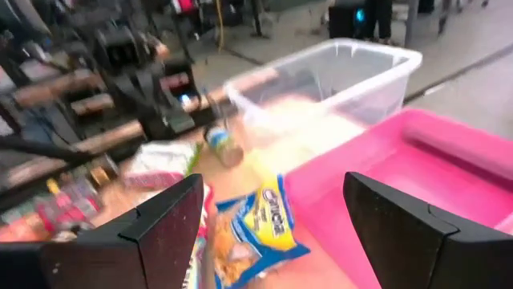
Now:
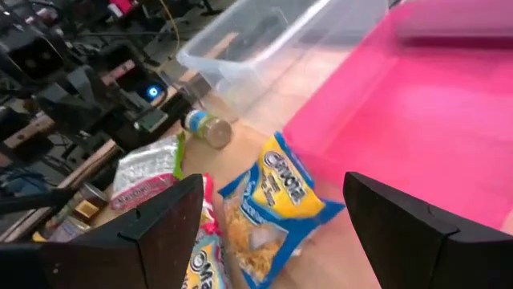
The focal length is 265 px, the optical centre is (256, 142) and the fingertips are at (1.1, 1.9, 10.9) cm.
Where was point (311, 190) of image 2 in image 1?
[290, 231]
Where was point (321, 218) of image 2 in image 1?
[289, 255]
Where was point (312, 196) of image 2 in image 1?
[289, 235]
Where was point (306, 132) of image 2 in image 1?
[302, 183]
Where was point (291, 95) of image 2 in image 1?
[303, 147]
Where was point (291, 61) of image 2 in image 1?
[314, 119]
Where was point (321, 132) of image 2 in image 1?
[314, 187]
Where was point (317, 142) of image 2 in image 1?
[307, 195]
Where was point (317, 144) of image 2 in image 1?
[307, 197]
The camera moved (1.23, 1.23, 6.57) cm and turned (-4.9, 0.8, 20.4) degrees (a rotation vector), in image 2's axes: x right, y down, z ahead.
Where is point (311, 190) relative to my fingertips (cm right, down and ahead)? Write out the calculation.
Match in image 1: (290, 231)
Lens distortion: small
With the camera's turn undone = (290, 231) rotated by (4.9, -0.8, -20.4) degrees = (310, 191)
Parallax in x = 310 - 311 = -1 px, too small to triangulate
Estimated depth ≈ 22.4 cm
Right of the camera = (x - centre x) · depth / focal length = (311 - 256) · 22.4 / 265 = 4.6 cm
Down from the camera = (y - centre y) · depth / focal length = (190 - 142) · 22.4 / 265 = 4.1 cm
From the fingertips = (right, down, depth) - fingertips = (4.6, 4.1, 22.4) - (1.1, 1.9, 10.9) = (3.5, 2.2, 11.5) cm
Between the fingers? no
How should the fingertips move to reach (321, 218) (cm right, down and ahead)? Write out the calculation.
Match in image 1: (289, 255)
Lens distortion: small
With the camera's turn undone = (289, 255) rotated by (4.9, -0.8, -20.4) degrees = (317, 212)
Parallax in y = 212 - 218 = -6 px, too small to triangulate
Estimated depth ≈ 21.0 cm
Right of the camera = (x - centre x) · depth / focal length = (321 - 256) · 21.0 / 265 = 5.2 cm
Down from the camera = (y - centre y) · depth / focal length = (218 - 142) · 21.0 / 265 = 6.0 cm
From the fingertips = (right, down, depth) - fingertips = (5.2, 6.0, 21.0) - (1.1, 1.9, 10.9) = (4.1, 4.1, 10.1) cm
Between the fingers? no
